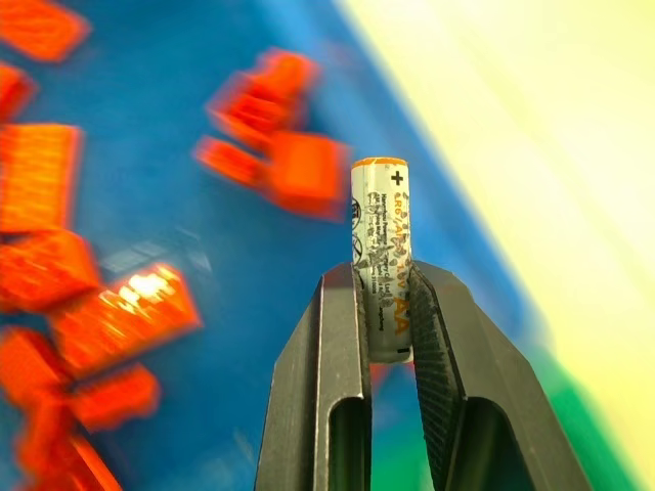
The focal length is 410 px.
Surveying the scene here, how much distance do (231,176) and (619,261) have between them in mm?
203

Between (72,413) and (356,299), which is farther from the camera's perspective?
(72,413)

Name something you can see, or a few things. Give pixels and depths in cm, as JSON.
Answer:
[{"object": "silver-grey battery", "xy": [381, 257], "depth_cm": 9.2}]

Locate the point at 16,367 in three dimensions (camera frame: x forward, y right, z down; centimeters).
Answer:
(16.4, -12.5, 5.0)

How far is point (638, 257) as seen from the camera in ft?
0.68

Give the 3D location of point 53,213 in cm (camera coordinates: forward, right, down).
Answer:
(19.4, -13.0, -1.6)

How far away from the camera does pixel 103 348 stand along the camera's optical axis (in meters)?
0.17

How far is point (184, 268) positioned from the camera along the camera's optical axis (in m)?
0.19

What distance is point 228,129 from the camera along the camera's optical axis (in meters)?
0.21

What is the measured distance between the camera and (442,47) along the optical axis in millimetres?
244

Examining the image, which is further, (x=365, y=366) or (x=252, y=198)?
(x=252, y=198)

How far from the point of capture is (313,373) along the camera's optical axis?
0.207 ft

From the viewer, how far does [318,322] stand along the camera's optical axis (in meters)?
0.07

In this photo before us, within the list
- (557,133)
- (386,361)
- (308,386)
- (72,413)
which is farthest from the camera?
(557,133)

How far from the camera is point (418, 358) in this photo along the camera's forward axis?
0.274 feet

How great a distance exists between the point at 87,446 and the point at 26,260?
0.09 metres

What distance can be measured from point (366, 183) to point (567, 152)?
7.45 inches

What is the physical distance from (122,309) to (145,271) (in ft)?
0.07
